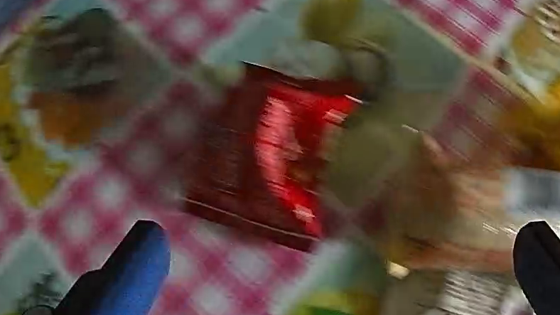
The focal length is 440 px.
**Question:** how wide would u say the red packet @ (263, 156) is
Report lengths in cm.
**Answer:** about 5.8 centimetres

